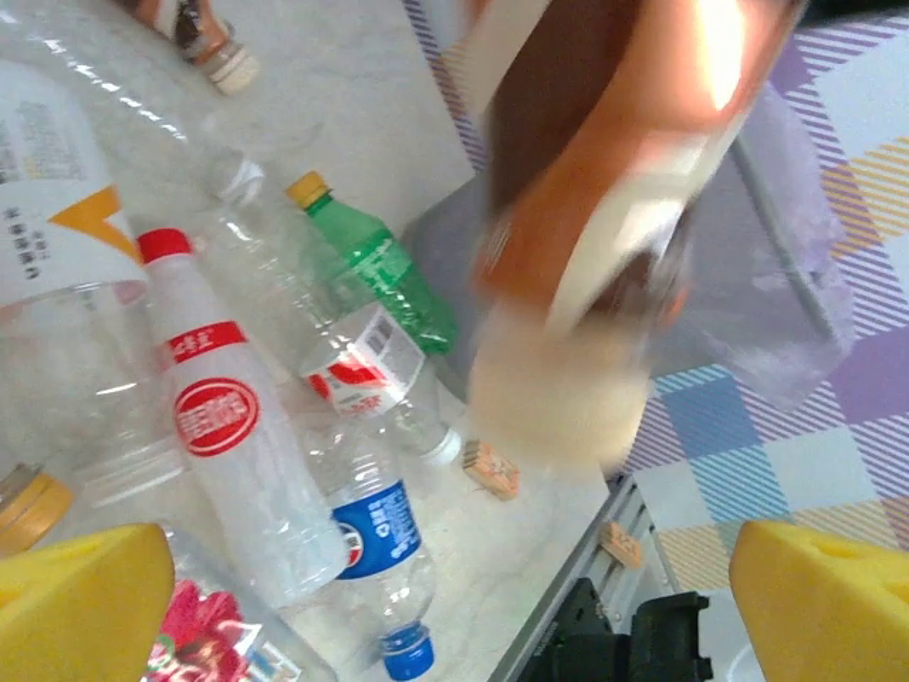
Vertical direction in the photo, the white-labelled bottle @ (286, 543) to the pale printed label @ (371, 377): up.
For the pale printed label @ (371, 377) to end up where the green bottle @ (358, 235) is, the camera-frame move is 0.5 in left, 3.7 in up and 1.5 in forward.
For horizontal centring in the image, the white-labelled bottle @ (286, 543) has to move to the right.
